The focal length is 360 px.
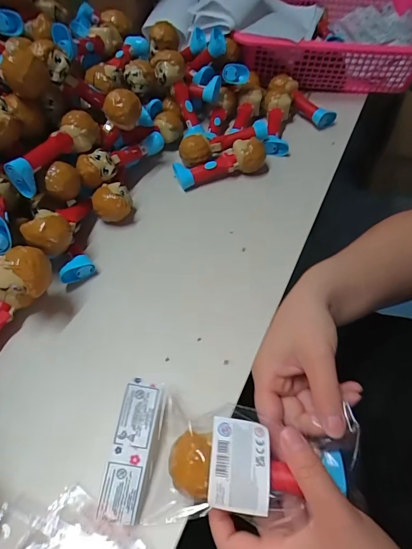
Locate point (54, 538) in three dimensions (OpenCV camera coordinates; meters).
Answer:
(-0.107, 0.186, 0.254)

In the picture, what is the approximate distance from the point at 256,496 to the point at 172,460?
6.4 cm

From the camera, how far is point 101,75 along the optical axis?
46.7 cm

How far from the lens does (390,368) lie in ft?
1.37

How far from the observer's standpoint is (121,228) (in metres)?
0.45

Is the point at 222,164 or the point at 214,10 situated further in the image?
the point at 214,10

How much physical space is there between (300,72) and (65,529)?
68.4cm

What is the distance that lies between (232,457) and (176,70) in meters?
0.49

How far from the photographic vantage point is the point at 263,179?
50.8 cm

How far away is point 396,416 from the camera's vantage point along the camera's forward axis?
394mm

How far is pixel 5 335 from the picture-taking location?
0.36 meters

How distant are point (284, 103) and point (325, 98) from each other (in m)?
0.11

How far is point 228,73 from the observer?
0.54 meters

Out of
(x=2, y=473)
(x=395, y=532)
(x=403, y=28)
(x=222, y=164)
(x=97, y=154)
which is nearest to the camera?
(x=2, y=473)

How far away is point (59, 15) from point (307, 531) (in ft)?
2.13

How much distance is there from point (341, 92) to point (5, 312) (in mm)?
627

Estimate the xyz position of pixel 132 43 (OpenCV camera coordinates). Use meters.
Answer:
(-0.107, -0.336, 0.525)

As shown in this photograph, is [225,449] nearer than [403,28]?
Yes

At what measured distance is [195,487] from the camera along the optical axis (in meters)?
0.25

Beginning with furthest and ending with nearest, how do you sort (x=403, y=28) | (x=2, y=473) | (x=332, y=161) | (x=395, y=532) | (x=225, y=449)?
(x=403, y=28) → (x=332, y=161) → (x=395, y=532) → (x=2, y=473) → (x=225, y=449)

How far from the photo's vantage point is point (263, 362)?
300 millimetres

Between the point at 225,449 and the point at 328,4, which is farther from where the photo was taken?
the point at 328,4

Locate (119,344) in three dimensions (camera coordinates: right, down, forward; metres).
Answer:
(-0.086, 0.070, 0.357)
